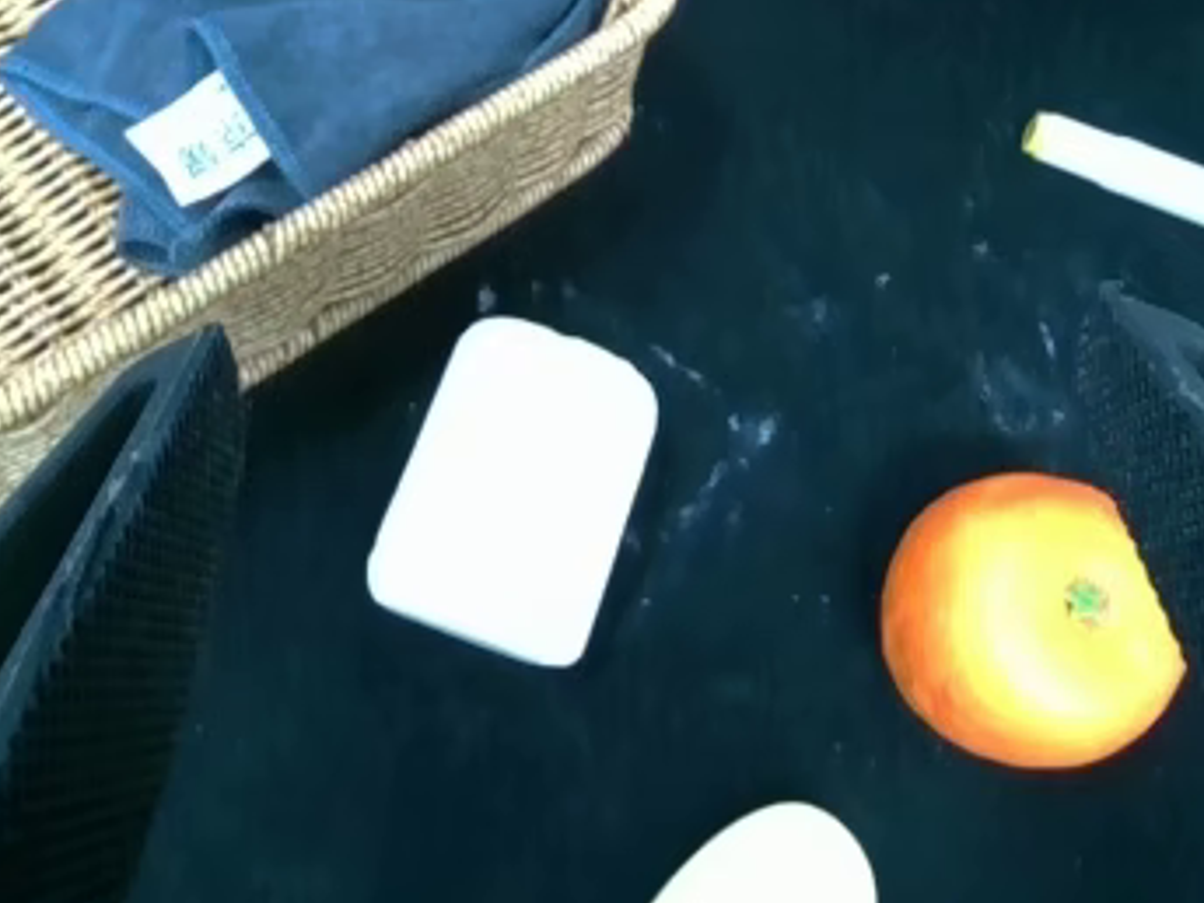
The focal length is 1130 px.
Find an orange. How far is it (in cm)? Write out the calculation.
Position in the image: (1034, 663)
Opposite edges: (959, 488), (1081, 763)
Apparent span = sqrt((1081 - 959)**2 + (763 - 488)**2) = 301 px
Actual span ~ 7.1 cm
Depth = focal length * actual span / apparent span = 1130 * 7.1 / 301 = 26.7 cm
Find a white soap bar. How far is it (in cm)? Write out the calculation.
Position in the image: (523, 477)
Opposite edges: (464, 639), (571, 339)
Apparent span = sqrt((571 - 464)**2 + (639 - 339)**2) = 319 px
Actual span ~ 8.5 cm
Depth = focal length * actual span / apparent span = 1130 * 8.5 / 319 = 30.1 cm
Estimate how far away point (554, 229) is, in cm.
34.9
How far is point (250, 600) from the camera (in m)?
0.298
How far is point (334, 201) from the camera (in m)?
0.269
